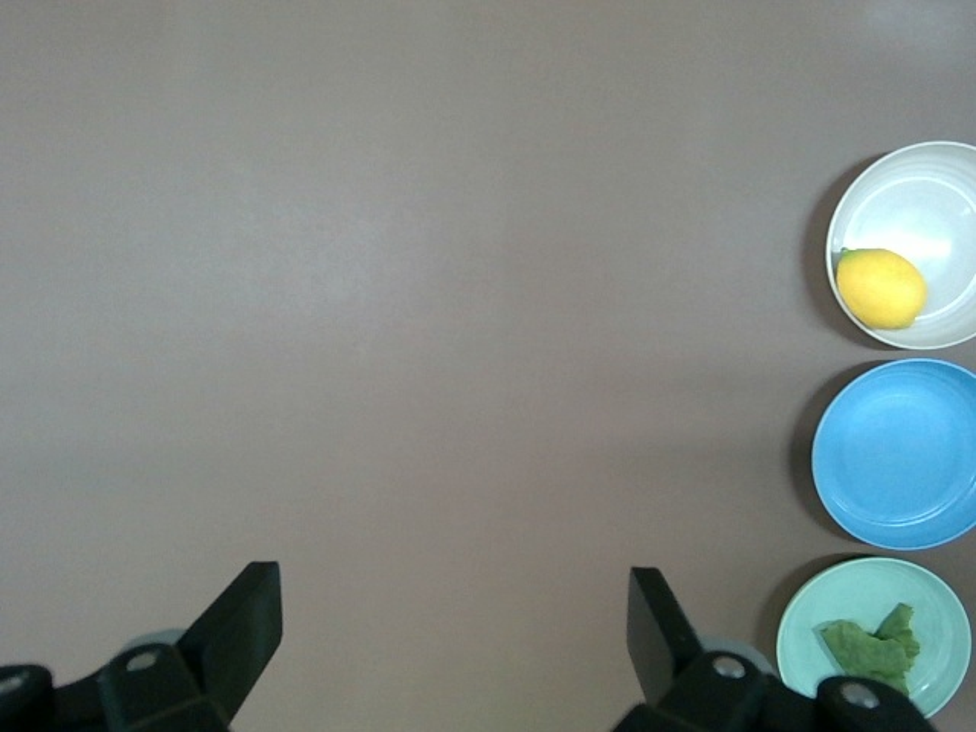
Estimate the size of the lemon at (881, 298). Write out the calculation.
True size ≈ 7.4 cm
Edge pixels: (881, 249), (881, 328)
Size in pixels = 328 − 249 = 79 px
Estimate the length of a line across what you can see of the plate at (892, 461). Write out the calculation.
True size ≈ 19.2 cm
Edge pixels: (893, 362), (893, 548)
Size in pixels = 548 − 362 = 186 px
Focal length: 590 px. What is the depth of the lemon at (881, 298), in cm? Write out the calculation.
Depth = focal length × true size / size in pixels = 590 × 7.4 / 79 = 55.3 cm
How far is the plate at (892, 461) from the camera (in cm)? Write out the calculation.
Depth = focal length × true size / size in pixels = 590 × 19.2 / 186 = 60.9 cm
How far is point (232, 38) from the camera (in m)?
0.592
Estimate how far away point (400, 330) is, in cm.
61.9
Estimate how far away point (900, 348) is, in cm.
60.1
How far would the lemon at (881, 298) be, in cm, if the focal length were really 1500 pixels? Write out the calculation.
Depth = focal length × true size / size in pixels = 1500 × 7.4 / 79 = 140.5 cm
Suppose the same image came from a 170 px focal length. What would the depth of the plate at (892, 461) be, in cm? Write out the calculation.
Depth = focal length × true size / size in pixels = 170 × 19.2 / 186 = 17.5 cm
